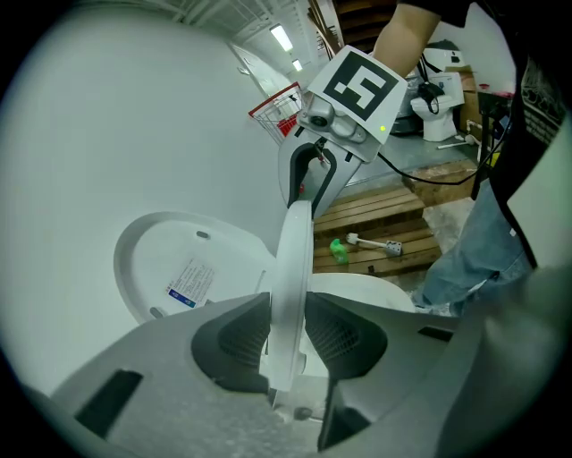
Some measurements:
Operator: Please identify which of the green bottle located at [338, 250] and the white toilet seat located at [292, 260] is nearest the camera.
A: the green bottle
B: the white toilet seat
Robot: B
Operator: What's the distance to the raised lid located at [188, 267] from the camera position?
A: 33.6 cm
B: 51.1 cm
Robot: A
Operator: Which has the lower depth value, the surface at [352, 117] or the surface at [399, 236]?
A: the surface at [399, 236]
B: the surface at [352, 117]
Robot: B
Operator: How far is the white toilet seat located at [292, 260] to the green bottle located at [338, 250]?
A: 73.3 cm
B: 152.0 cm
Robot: A
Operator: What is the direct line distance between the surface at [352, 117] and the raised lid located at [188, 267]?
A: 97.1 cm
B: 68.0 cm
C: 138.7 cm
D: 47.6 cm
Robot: D
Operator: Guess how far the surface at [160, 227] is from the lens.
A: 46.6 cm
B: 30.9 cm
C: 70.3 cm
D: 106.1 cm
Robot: B
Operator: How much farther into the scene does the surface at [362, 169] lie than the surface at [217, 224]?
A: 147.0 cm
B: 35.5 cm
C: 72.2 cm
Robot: C
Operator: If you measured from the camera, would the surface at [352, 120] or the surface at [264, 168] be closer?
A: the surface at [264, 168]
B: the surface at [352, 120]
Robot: B
